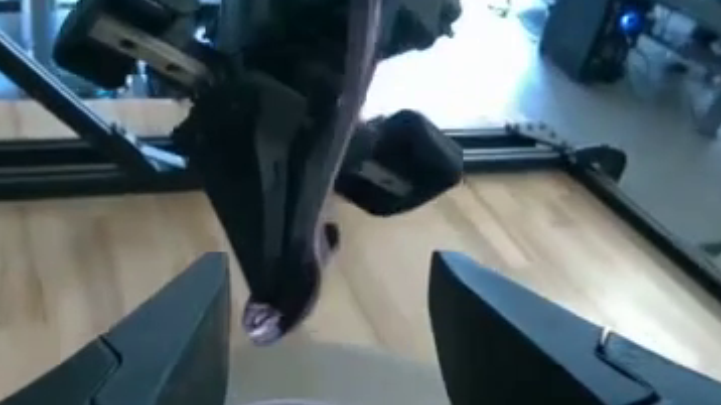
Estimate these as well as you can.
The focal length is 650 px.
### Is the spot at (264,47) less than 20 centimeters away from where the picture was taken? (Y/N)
N

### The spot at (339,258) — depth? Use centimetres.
58.3 centimeters

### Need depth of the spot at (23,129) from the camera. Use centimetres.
61.8 centimeters

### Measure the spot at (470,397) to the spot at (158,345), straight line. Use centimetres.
4.9 centimeters

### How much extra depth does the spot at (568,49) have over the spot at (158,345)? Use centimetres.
351.7 centimeters

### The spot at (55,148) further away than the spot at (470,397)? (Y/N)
Y

